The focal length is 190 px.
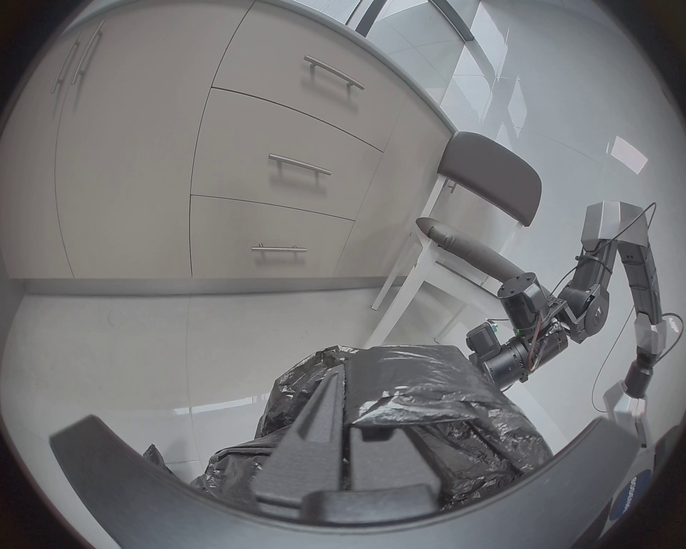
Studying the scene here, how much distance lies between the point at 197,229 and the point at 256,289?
0.306 metres

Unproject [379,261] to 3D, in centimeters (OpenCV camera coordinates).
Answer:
(15.6, -5.8, 77.3)

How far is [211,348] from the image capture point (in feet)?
1.288

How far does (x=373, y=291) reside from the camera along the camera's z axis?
93.1cm

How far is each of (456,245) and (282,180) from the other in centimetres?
38.7

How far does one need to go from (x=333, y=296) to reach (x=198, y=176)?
62.4 centimetres

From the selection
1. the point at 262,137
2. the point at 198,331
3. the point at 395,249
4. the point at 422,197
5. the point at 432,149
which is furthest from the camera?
the point at 395,249

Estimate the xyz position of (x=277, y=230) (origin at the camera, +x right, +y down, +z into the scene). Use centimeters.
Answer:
(-17.1, -12.0, 46.6)

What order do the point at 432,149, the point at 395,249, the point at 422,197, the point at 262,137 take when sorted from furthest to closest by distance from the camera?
the point at 395,249, the point at 422,197, the point at 432,149, the point at 262,137

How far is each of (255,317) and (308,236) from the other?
0.977 feet

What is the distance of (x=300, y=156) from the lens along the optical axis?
37.7cm

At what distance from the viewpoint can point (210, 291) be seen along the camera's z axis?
1.713ft

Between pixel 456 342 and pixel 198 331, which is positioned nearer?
pixel 198 331

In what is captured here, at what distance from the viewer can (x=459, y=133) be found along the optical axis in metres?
0.453

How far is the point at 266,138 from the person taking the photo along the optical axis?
0.317 metres

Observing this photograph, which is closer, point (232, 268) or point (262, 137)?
point (262, 137)

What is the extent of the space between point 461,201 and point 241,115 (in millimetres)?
975

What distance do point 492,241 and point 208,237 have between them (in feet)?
4.135

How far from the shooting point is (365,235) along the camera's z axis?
636mm

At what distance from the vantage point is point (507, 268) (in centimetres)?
24.3

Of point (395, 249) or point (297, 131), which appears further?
point (395, 249)

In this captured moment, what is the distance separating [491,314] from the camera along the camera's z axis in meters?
0.296

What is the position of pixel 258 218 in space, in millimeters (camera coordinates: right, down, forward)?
(-207, -139, 421)
